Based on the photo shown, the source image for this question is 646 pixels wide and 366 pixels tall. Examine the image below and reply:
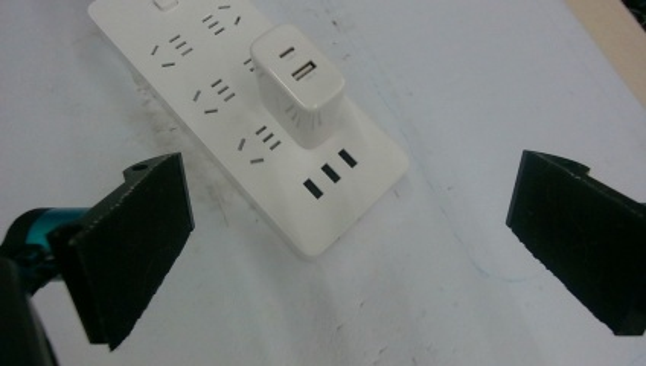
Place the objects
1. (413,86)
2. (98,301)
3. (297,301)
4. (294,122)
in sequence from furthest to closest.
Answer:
(413,86) → (297,301) → (294,122) → (98,301)

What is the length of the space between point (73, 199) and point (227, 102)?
0.370 ft

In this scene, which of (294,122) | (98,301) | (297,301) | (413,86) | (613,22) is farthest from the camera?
(613,22)

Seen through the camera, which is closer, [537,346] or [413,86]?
[537,346]

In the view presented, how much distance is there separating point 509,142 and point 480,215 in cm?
6.4

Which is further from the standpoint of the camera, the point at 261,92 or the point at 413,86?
the point at 413,86

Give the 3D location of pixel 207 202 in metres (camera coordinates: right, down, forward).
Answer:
(-0.073, 0.012, 0.211)

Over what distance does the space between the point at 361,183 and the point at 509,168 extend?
0.406 ft

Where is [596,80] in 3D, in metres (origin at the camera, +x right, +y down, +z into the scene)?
(0.228, -0.085, 0.273)

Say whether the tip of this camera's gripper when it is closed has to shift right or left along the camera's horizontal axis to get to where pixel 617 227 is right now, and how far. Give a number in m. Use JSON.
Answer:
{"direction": "right", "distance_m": 0.049}

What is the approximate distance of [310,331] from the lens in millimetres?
196

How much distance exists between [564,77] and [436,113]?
0.122 metres

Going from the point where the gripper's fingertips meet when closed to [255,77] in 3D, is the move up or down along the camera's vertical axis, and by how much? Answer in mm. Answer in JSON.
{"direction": "up", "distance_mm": 73}

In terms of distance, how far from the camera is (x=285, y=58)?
0.155 m

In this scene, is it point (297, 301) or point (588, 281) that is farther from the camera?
point (297, 301)

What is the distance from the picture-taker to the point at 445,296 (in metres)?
0.210

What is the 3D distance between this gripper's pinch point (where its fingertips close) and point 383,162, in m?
0.092

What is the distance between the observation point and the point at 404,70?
256 mm

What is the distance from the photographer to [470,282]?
0.701 ft

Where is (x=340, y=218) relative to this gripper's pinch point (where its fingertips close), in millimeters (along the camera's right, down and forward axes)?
(1, 14, 74)

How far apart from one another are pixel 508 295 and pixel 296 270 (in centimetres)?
13.8

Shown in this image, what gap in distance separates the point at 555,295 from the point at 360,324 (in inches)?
5.22

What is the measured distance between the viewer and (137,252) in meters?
0.068

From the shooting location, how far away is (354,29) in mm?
263

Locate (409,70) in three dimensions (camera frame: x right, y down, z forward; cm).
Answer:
(6.7, -8.7, 25.6)

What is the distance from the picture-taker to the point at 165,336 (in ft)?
0.614

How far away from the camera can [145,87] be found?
229 mm
